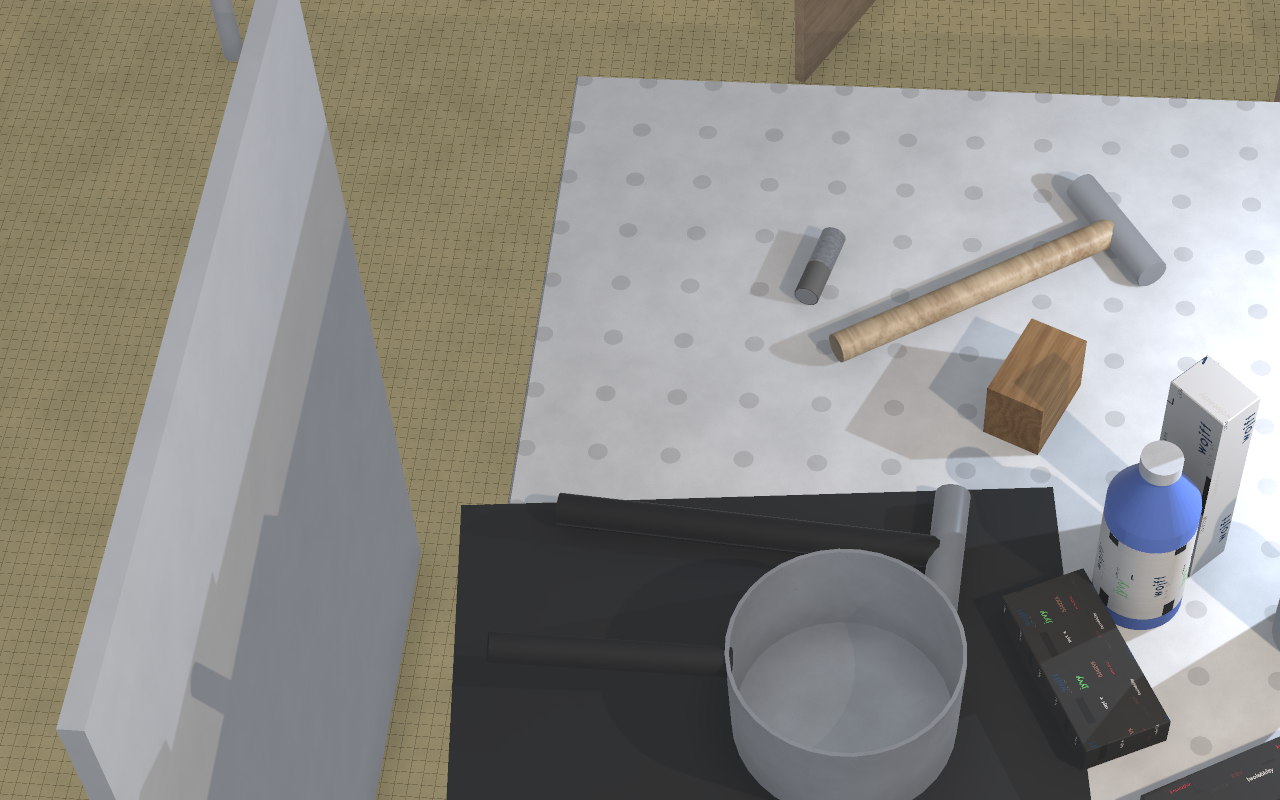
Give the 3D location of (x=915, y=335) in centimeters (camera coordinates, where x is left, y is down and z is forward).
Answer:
(-22.5, -5.3, 205.2)

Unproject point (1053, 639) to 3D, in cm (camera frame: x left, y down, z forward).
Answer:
(-30.2, 17.5, 183.7)

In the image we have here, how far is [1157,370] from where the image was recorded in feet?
6.618

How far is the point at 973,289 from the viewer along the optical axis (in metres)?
2.047

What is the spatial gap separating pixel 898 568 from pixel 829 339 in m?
0.287

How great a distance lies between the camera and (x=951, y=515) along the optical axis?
1910 mm

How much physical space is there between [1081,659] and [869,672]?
0.508 ft

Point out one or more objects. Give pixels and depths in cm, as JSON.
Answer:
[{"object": "battery", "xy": [820, 266], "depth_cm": 207.4}, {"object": "pot", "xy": [814, 675], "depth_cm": 185.8}]

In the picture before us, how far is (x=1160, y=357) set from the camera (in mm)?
2025

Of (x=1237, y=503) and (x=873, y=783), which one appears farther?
(x=1237, y=503)

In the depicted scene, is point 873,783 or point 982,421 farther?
point 982,421

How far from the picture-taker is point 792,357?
2044mm

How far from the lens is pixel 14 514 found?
2990 millimetres

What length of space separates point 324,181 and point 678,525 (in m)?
0.617

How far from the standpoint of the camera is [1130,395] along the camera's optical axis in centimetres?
200.4

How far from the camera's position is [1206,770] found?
5.773 ft

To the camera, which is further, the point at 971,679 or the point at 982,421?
the point at 982,421

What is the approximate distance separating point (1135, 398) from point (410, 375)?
50.28 inches
